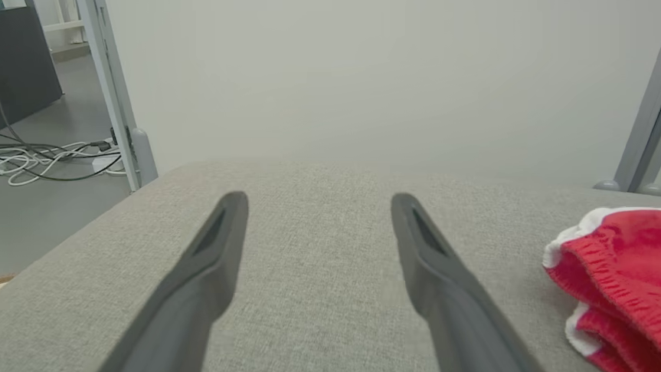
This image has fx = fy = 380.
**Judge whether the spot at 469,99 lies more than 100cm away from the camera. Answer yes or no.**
No.

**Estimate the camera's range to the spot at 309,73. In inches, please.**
27.5in.

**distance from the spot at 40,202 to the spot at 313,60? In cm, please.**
97.2cm.

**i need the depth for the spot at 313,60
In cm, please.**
68.4cm.

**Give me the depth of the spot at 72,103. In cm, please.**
184.9cm.

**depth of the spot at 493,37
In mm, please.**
581mm.

